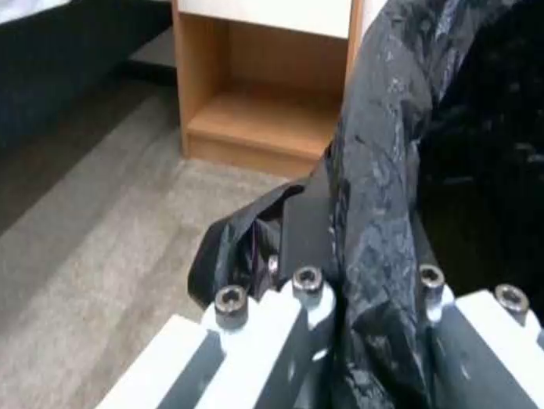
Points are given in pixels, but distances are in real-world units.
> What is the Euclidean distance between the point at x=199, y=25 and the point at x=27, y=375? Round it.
approx. 65 centimeters
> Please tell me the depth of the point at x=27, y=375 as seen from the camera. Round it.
approx. 58 centimeters
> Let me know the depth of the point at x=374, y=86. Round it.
approx. 11 centimeters
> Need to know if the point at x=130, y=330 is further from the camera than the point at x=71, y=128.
no
